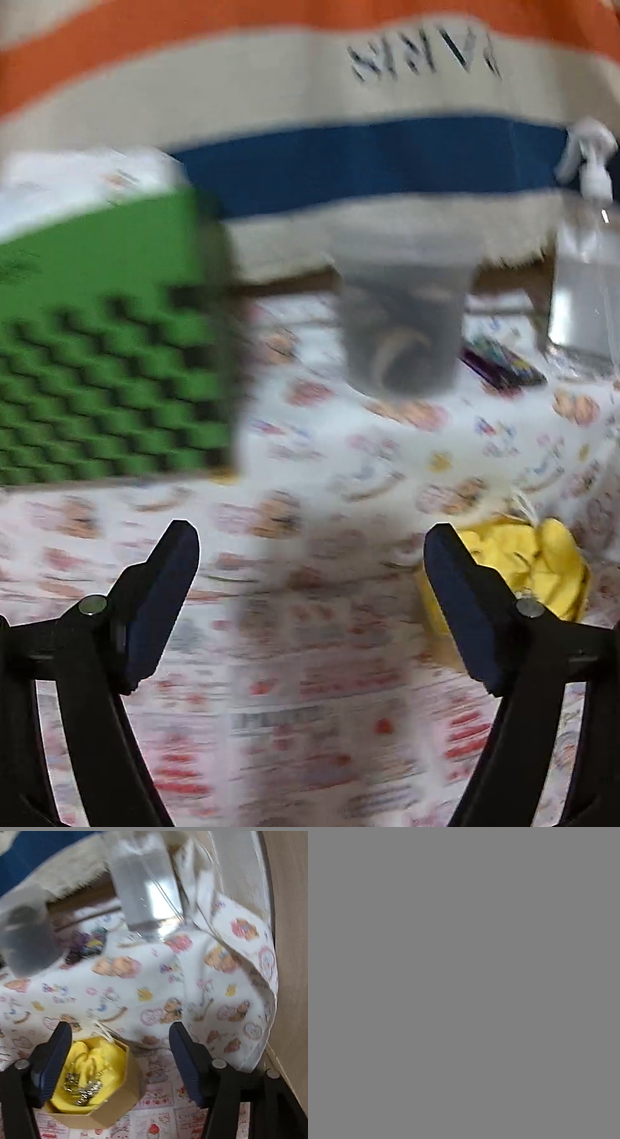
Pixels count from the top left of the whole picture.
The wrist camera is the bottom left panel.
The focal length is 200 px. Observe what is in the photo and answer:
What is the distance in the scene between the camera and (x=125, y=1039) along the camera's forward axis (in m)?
0.244

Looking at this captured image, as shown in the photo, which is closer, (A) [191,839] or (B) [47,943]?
(A) [191,839]

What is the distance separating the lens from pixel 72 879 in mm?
208

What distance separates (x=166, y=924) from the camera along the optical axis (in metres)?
0.230

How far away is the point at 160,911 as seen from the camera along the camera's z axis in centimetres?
22.2

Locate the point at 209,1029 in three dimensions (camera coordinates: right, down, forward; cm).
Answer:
(7.6, 6.0, 25.4)

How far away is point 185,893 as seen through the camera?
0.679ft

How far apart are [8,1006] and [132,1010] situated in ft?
0.556

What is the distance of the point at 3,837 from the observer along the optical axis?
0.167 m

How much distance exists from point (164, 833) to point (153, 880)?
0.206 ft

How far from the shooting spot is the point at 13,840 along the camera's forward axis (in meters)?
0.167

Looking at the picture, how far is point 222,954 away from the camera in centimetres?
19.8

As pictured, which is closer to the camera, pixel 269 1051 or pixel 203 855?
pixel 203 855

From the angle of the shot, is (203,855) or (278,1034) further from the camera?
(278,1034)

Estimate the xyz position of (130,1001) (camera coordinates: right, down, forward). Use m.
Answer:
(-0.026, 0.019, 0.216)

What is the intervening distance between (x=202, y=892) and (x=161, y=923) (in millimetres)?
65

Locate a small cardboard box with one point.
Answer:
(119, 1104)

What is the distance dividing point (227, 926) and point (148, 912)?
95 millimetres
